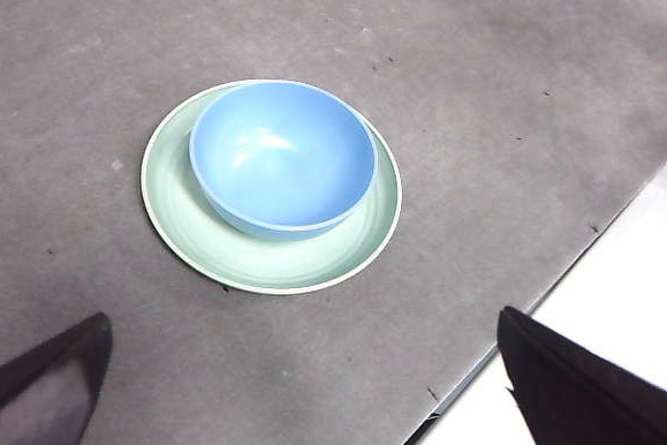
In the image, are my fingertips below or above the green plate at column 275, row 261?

Below

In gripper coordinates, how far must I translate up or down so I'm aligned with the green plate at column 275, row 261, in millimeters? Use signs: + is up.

-107

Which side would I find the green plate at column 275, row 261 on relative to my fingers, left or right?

left

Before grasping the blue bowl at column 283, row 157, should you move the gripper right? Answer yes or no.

No

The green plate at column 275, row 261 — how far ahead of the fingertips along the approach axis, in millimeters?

239

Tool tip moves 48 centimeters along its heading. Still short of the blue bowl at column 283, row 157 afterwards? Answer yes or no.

No

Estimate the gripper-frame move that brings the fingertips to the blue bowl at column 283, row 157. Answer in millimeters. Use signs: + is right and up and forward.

-20, -49, 314

